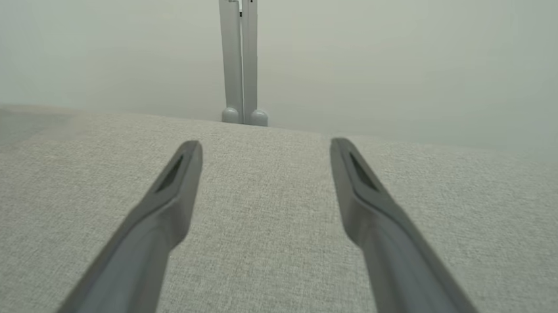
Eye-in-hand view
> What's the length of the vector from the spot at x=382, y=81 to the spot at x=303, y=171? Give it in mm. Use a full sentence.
In the real scene, the spot at x=382, y=81 and the spot at x=303, y=171 are separated by 393 mm, point to point.
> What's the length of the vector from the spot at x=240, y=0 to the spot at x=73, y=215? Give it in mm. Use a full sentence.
In the real scene, the spot at x=240, y=0 and the spot at x=73, y=215 are separated by 489 mm, point to point.
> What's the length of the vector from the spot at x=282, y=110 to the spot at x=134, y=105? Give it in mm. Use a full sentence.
In the real scene, the spot at x=282, y=110 and the spot at x=134, y=105 are separated by 363 mm, point to point.
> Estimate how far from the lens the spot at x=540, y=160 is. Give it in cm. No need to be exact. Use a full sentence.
The spot at x=540, y=160 is at a depth of 36 cm.
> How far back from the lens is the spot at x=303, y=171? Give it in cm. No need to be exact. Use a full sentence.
The camera is separated from the spot at x=303, y=171 by 31 cm.
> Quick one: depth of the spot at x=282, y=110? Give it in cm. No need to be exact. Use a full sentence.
Measured from the camera, the spot at x=282, y=110 is 70 cm away.
